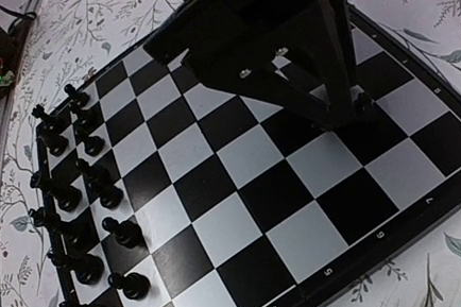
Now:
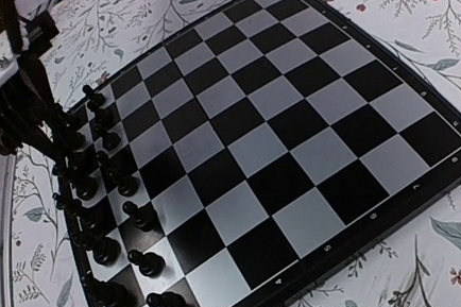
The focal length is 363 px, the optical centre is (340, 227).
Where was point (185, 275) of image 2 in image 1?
[172, 299]
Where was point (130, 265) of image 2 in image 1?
[112, 287]
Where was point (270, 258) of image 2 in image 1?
[264, 282]
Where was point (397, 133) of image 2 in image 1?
[408, 137]
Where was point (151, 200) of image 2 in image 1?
[134, 213]
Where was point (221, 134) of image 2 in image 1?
[210, 138]
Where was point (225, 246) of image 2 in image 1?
[214, 268]
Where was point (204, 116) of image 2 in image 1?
[192, 117]
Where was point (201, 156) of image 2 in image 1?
[188, 163]
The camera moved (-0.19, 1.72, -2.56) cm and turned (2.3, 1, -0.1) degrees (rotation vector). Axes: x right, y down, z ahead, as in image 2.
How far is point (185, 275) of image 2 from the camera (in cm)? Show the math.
Match in image 1: (172, 299)
Lens distortion: too large to triangulate
Estimated depth: about 20.3 cm
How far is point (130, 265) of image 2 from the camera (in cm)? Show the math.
Match in image 1: (112, 287)
Lens distortion: too large to triangulate
Estimated depth: about 20.8 cm
